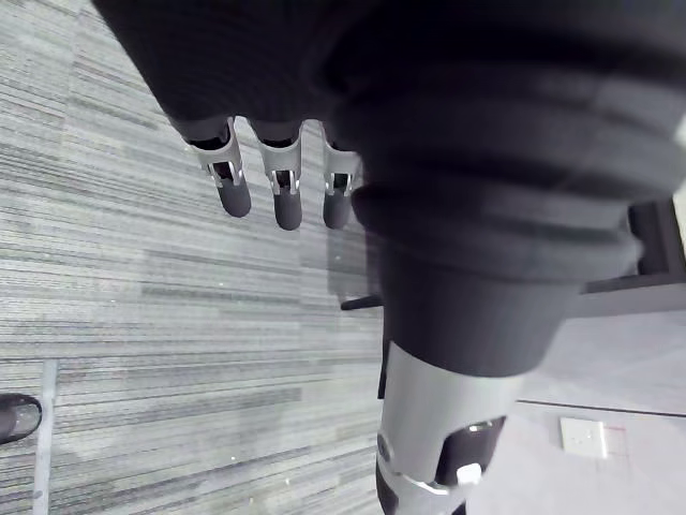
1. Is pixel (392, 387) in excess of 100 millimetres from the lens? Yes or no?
no
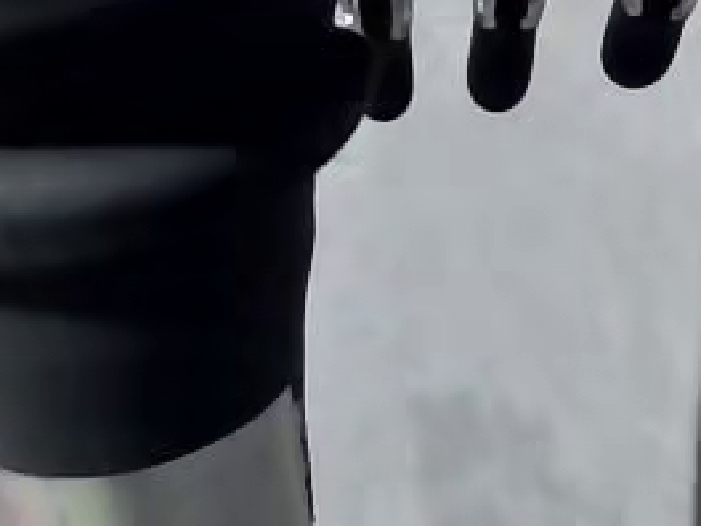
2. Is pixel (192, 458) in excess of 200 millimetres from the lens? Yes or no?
no
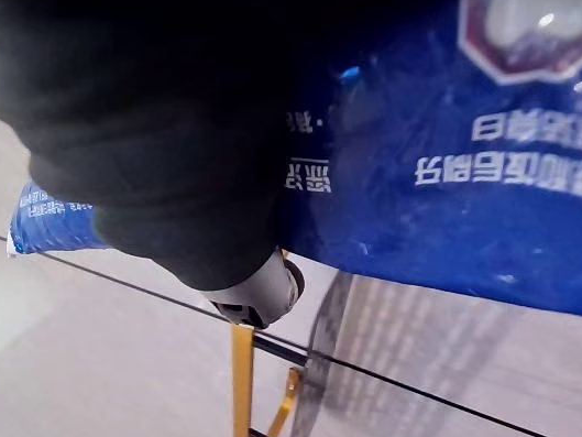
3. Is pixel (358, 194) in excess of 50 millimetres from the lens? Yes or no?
yes
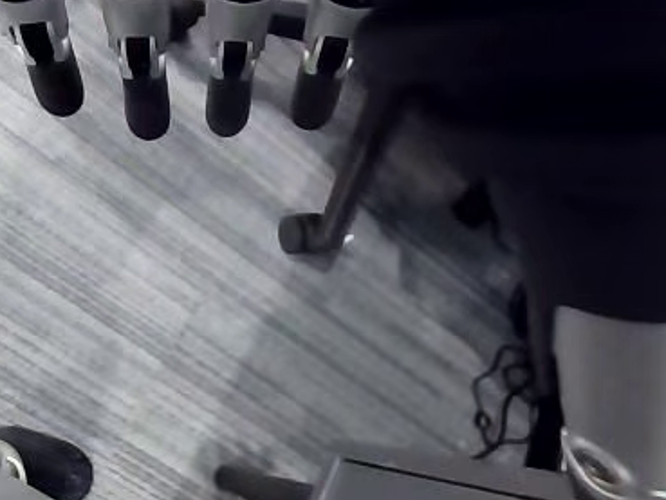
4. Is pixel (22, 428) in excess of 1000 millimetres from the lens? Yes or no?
no
